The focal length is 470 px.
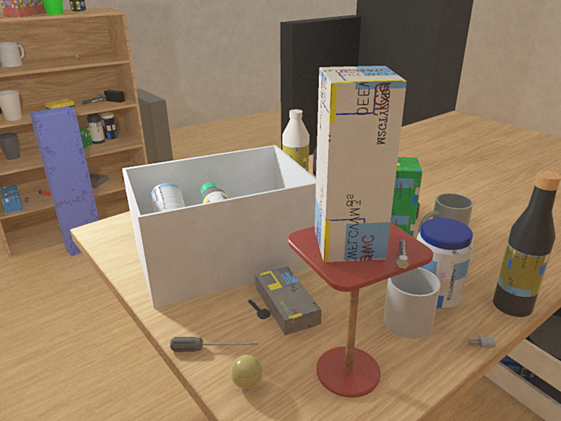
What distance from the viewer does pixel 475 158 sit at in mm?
1326

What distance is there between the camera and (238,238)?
77.0 centimetres

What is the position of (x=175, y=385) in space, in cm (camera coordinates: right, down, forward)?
(-32.4, 54.0, 144.4)

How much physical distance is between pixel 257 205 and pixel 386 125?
0.35 metres

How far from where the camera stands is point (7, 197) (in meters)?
2.00

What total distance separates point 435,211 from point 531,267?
0.20 metres

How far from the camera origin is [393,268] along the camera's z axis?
0.50 m

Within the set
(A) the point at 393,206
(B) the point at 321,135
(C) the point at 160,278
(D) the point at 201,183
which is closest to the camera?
(B) the point at 321,135

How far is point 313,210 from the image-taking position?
80.6 centimetres

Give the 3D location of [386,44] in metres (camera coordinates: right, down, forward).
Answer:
(0.574, -0.895, 2.525)

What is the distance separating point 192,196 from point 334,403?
1.603 feet

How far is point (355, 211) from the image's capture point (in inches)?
19.05

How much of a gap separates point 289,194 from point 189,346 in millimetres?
284

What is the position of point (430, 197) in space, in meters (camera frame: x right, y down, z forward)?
(0.358, -0.031, 1.113)

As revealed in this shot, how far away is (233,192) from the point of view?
95.4 cm

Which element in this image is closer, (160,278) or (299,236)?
(299,236)

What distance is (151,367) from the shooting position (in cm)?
151.1

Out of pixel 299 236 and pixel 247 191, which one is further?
pixel 247 191

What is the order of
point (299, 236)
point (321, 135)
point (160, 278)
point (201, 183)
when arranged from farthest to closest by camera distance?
point (201, 183) > point (160, 278) > point (299, 236) > point (321, 135)

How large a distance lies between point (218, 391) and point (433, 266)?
1.204 ft

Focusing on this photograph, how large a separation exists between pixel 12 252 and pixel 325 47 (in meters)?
1.85

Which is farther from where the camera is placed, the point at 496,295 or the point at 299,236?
the point at 496,295

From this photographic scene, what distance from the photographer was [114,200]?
252.5 cm
